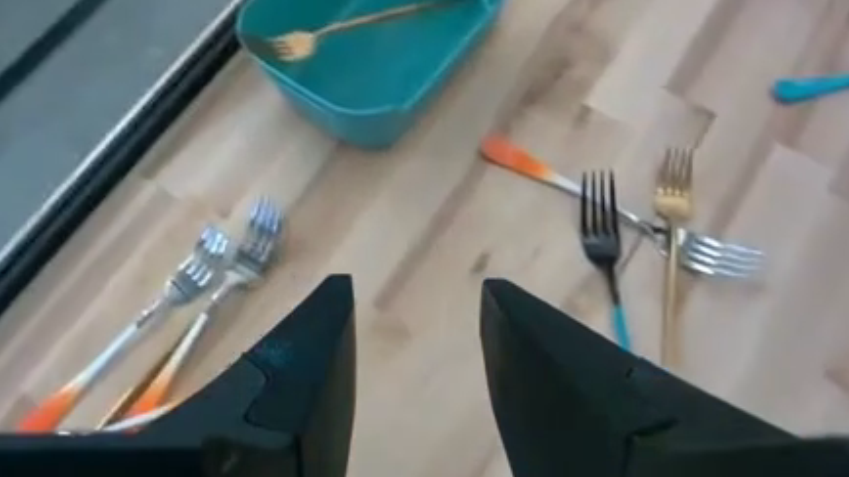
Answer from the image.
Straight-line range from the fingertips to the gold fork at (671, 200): 405 millimetres.
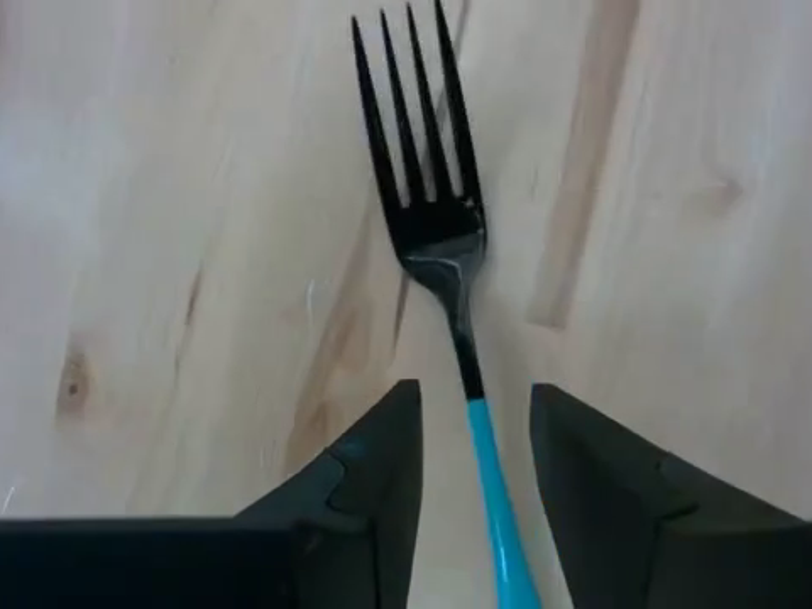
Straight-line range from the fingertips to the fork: 52 millimetres.
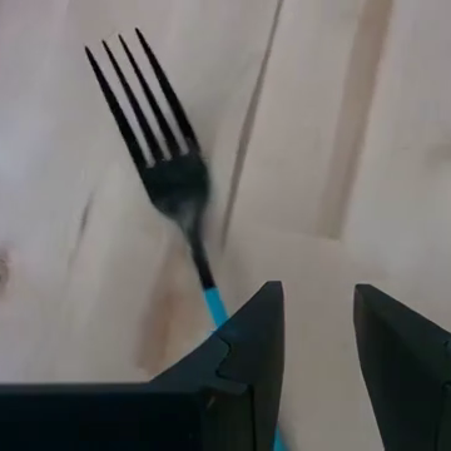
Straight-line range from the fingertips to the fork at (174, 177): 81 millimetres.
